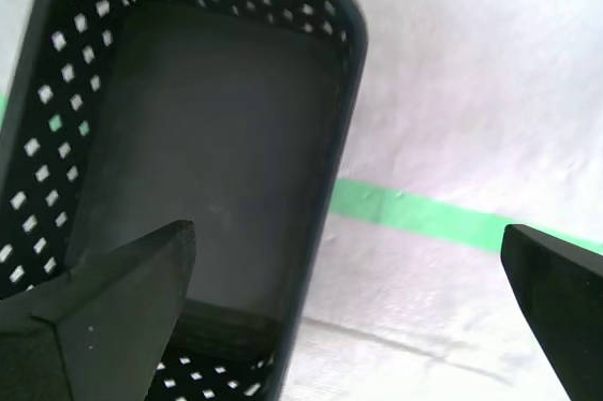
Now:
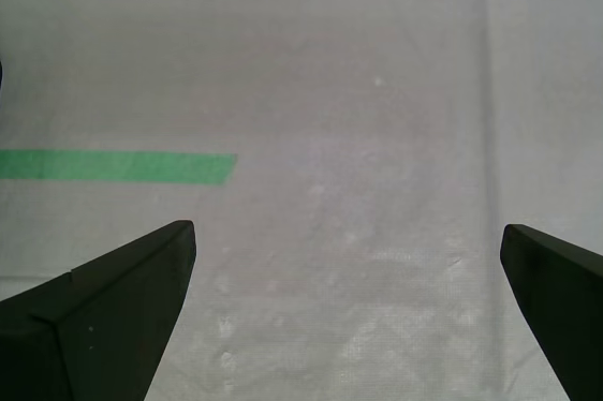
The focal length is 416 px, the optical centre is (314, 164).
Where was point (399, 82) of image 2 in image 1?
out of view
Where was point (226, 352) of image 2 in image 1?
out of view
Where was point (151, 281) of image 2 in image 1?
on the gripper
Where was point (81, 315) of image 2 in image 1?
on the gripper
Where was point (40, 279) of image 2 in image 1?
[361, 335]
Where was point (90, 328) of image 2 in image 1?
on the gripper
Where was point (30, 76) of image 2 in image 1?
[377, 95]
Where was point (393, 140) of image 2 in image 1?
out of view
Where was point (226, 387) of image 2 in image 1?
out of view
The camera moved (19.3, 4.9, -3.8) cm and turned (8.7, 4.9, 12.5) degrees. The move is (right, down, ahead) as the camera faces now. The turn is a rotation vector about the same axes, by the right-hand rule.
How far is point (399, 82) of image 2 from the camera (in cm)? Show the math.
In image 1: out of view, so can't triangulate
Estimated depth ~ 27.3 cm
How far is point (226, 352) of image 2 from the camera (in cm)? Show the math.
In image 1: out of view, so can't triangulate
Estimated depth ~ 24.1 cm
